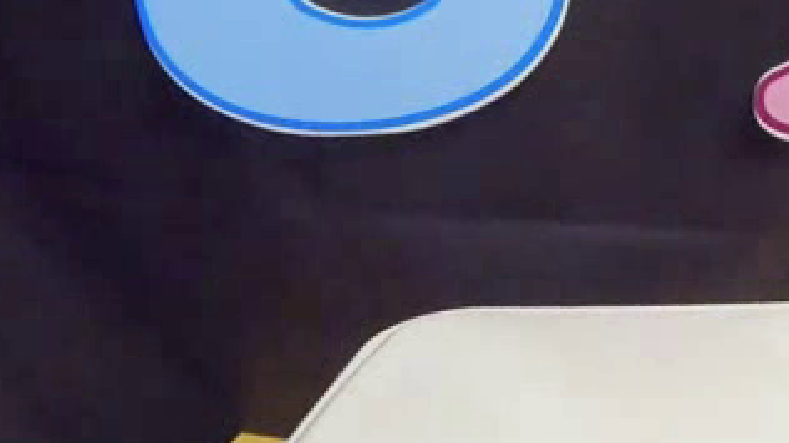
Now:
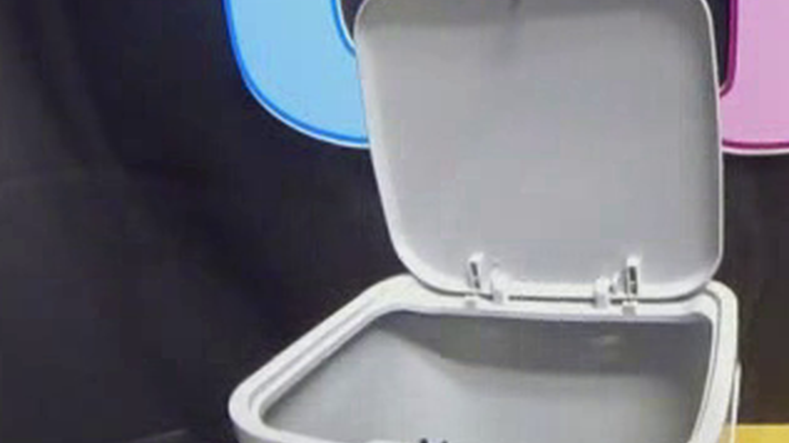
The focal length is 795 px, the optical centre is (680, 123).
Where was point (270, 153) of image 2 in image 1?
[172, 143]
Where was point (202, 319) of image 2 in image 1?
[85, 352]
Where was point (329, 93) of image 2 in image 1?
[262, 58]
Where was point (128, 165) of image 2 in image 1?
out of view
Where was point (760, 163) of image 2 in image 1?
out of view
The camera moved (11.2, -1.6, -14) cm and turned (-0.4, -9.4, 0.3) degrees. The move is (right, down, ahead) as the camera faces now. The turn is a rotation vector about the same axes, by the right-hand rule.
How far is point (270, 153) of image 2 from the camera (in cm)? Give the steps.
Match in image 1: (172, 143)
Lens distortion: too large to triangulate
Depth ≈ 65.2 cm
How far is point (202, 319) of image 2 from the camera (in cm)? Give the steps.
Match in image 1: (85, 352)
Lens distortion: too large to triangulate
Depth ≈ 73.8 cm
